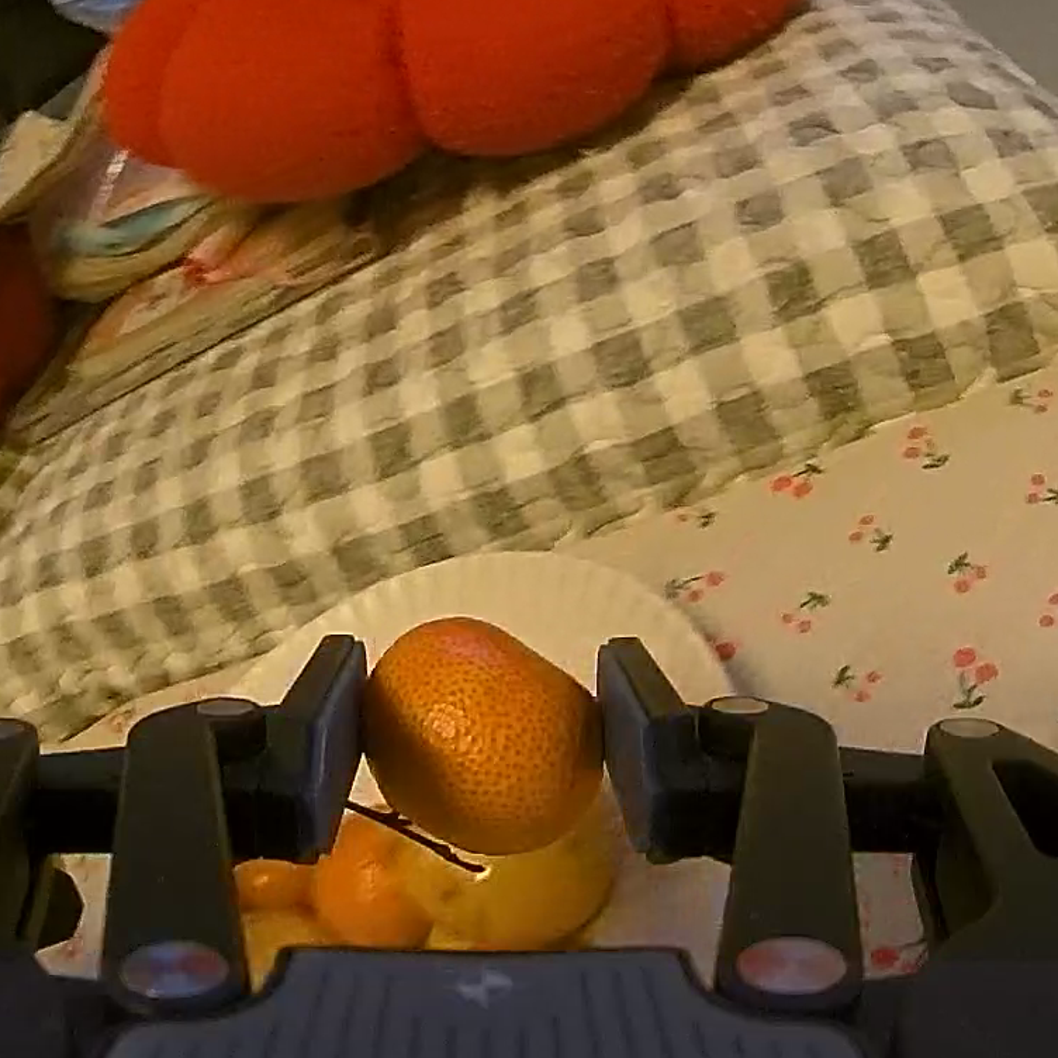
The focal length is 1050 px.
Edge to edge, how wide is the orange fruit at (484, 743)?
0.033 meters, roughly.
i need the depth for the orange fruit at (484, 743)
Maybe 0.126 meters.
